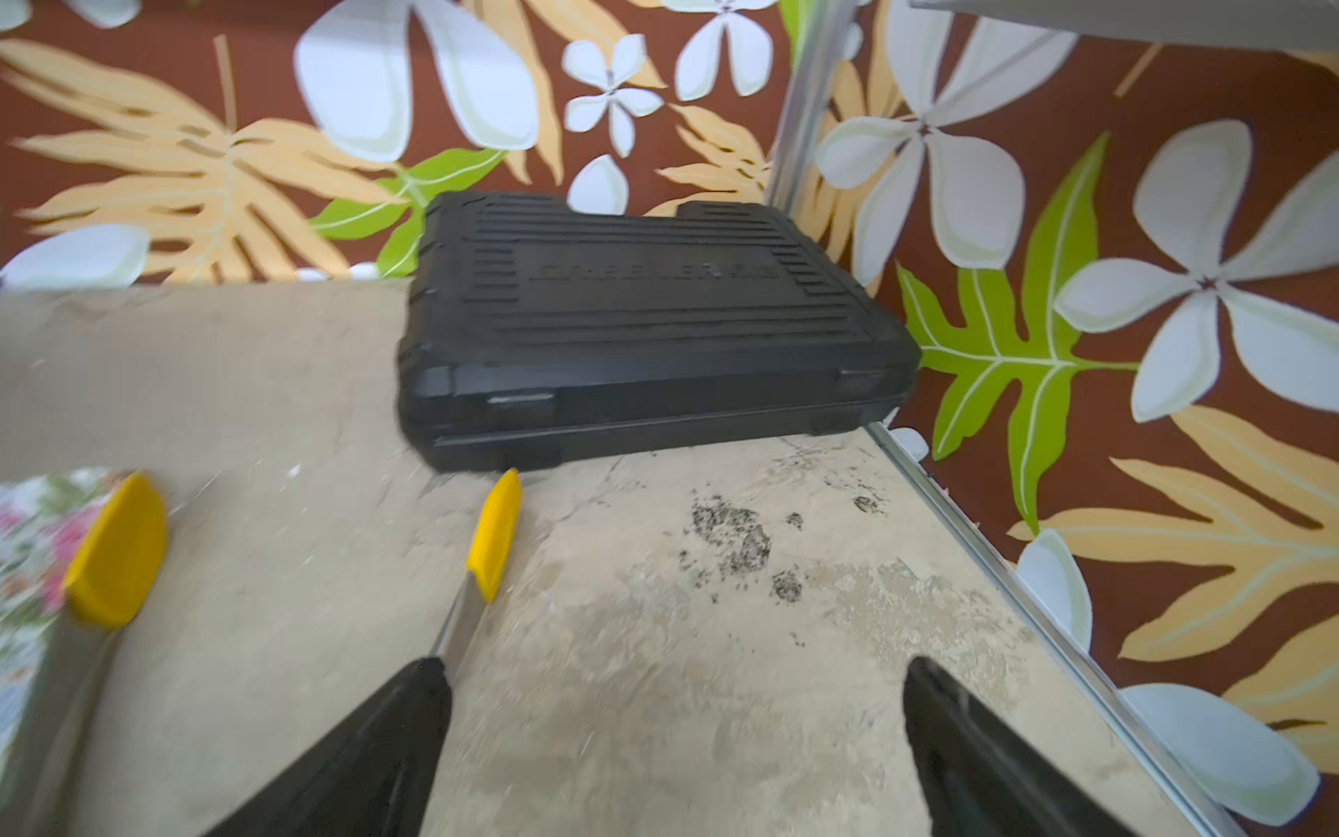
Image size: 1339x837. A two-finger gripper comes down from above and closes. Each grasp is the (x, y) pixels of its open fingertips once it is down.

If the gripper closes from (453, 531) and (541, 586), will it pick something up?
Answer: Yes

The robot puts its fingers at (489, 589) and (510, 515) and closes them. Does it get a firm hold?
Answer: No

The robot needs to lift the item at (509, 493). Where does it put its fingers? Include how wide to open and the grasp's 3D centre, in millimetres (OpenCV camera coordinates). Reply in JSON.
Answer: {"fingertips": [[459, 548], [540, 552]], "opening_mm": 43, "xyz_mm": [-91, 68, 257]}

